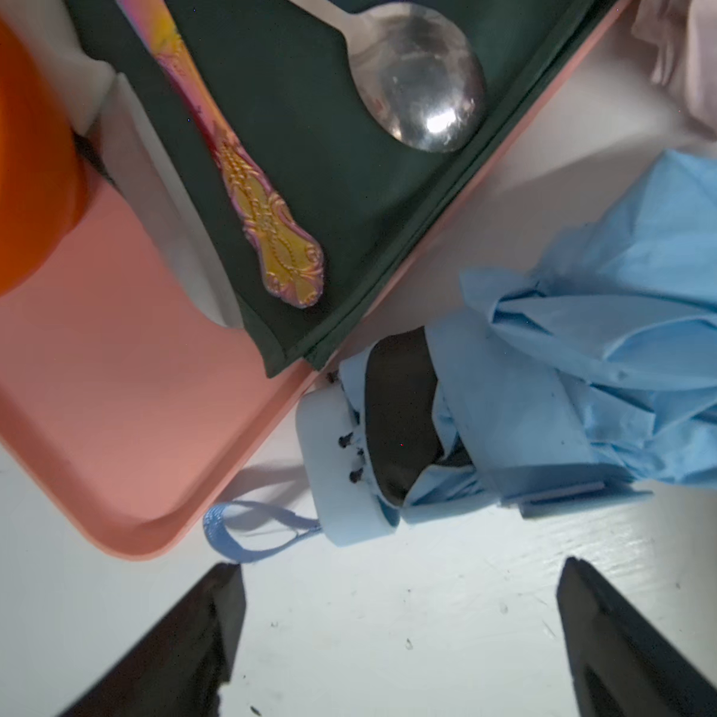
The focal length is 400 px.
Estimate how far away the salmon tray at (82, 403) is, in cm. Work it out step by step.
Actual size ≈ 10.9 cm
Edge pixels: (18, 460), (182, 290)
Size in the image = sqrt((182 - 18)^2 + (460 - 290)^2) = 236 px
Distance = focal length * actual size / size in the image = 400 * 10.9 / 236 = 18.5 cm
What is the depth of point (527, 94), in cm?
13.3
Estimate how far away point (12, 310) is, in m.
0.187
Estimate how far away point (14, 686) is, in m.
0.216
